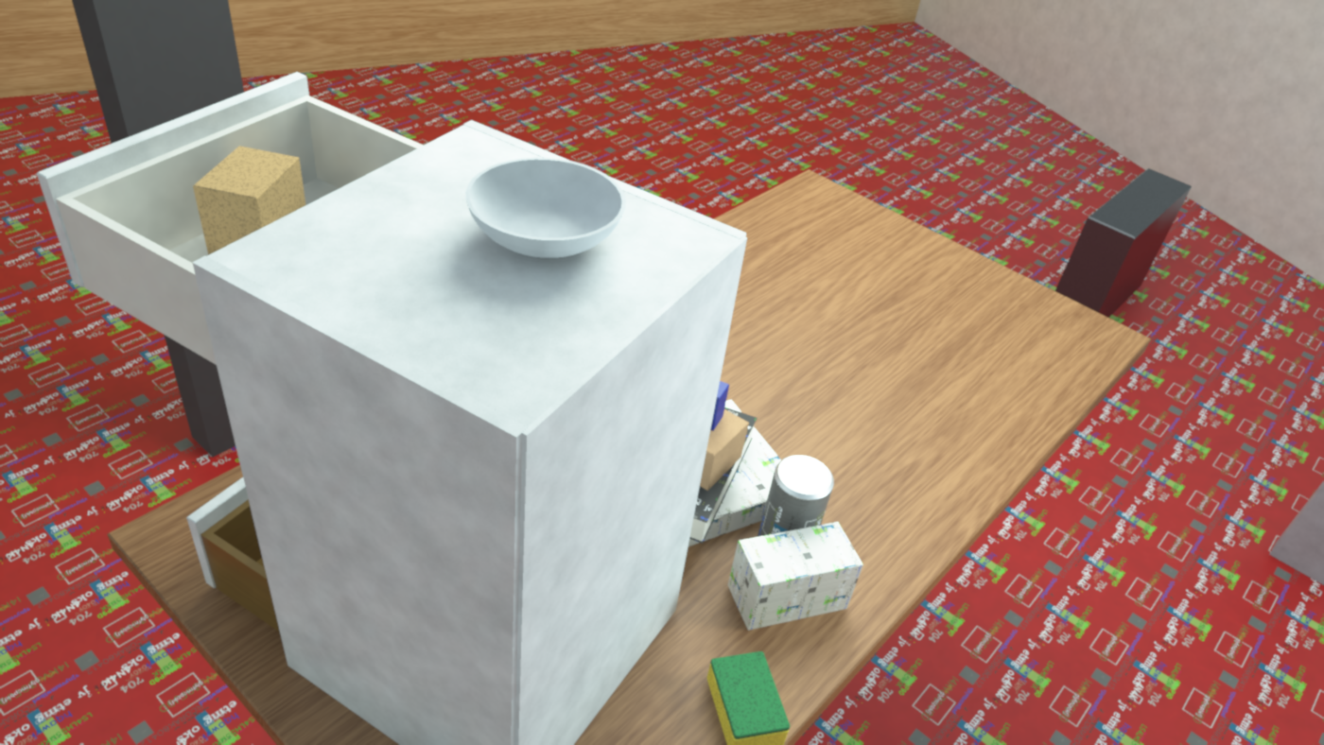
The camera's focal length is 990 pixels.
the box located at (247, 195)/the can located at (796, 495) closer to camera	box
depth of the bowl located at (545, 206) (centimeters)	76
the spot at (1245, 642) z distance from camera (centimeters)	227
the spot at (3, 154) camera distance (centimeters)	327
